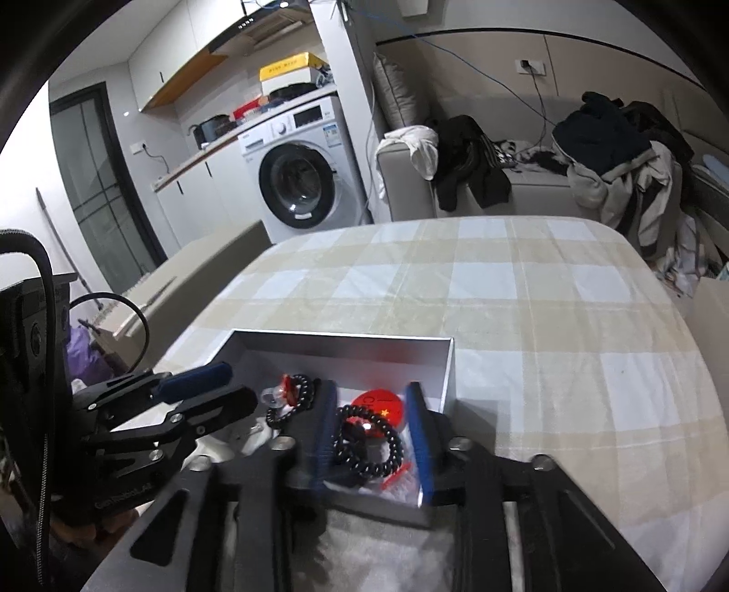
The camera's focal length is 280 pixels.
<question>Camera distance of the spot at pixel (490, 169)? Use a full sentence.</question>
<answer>Along the camera's viewing axis, the spot at pixel (490, 169) is 93.7 cm out.</answer>
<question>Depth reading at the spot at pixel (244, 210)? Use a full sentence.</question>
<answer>The z-distance from the camera to the spot at pixel (244, 210) is 159.2 cm.</answer>
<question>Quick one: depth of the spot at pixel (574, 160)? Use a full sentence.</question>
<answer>From the look of it, the spot at pixel (574, 160) is 75.6 cm from the camera.</answer>
